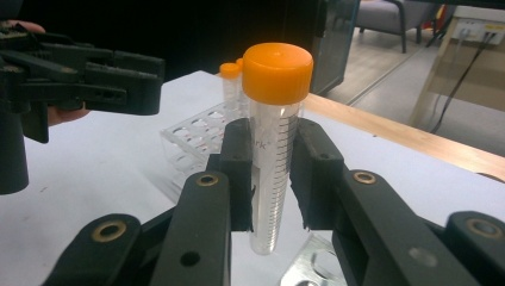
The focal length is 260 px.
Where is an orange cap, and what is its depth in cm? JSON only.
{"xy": [278, 62], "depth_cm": 6.4}
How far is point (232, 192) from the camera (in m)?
0.08
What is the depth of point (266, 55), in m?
0.07
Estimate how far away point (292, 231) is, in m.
0.26
